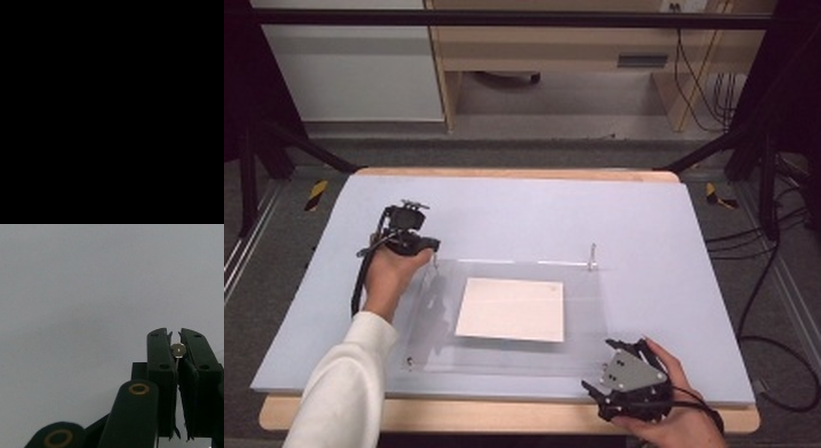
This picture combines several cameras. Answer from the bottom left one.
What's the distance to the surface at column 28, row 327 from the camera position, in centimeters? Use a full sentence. Looking through the camera, the surface at column 28, row 327 is about 16.3 cm away.
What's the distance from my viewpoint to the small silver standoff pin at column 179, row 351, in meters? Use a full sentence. From where the picture was taken, the small silver standoff pin at column 179, row 351 is about 0.094 m away.
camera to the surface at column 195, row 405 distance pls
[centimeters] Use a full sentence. Measured from the camera, the surface at column 195, row 405 is 7.6 cm away.
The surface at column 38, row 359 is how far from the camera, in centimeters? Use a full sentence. The surface at column 38, row 359 sits 15.6 cm from the camera.
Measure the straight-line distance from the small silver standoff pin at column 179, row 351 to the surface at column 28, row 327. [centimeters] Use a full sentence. A string stretched from the small silver standoff pin at column 179, row 351 to the surface at column 28, row 327 would measure 10.5 cm.
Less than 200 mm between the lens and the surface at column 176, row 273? yes
